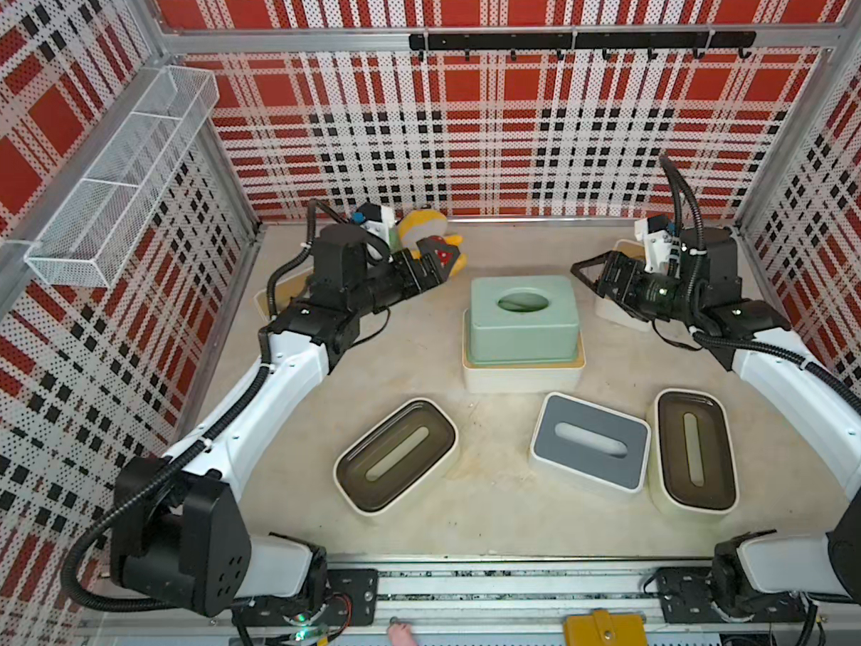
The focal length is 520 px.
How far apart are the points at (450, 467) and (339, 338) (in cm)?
38.0
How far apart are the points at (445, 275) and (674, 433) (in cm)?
46.1
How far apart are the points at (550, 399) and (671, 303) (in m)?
0.30
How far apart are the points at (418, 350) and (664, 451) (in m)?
0.47
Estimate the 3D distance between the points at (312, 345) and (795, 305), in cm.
99.9
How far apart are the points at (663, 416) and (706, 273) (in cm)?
32.9
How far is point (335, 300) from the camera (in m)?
0.63
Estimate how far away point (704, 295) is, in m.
0.63
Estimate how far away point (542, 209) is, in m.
1.28
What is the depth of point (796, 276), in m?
1.09
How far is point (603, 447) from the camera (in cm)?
87.4
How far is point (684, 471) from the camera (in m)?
0.81
